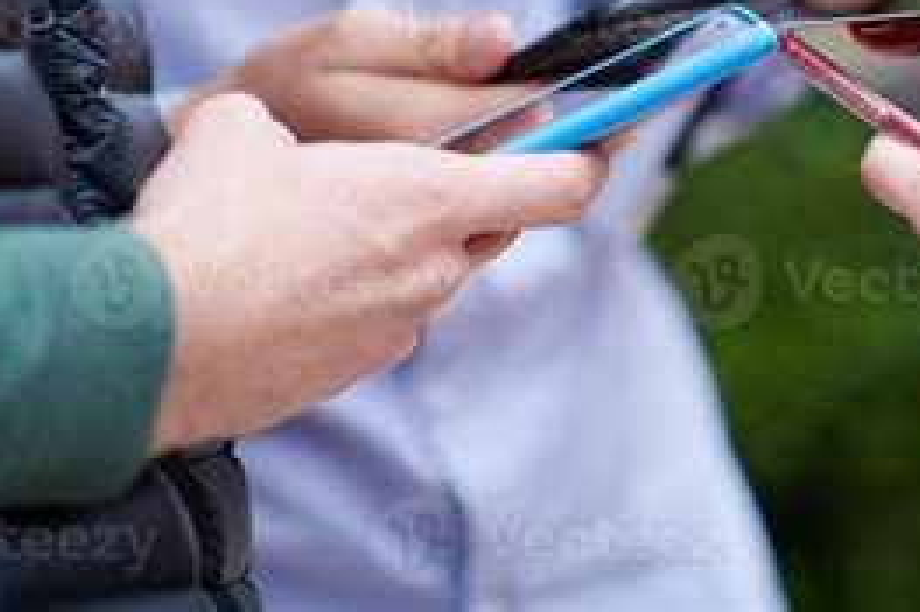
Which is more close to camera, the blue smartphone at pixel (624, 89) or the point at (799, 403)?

the blue smartphone at pixel (624, 89)

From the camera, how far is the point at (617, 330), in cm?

158.8 centimetres

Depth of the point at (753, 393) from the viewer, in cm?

224.8 centimetres

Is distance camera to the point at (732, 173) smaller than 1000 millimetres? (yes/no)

no

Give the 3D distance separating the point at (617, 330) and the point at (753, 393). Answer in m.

0.669 metres

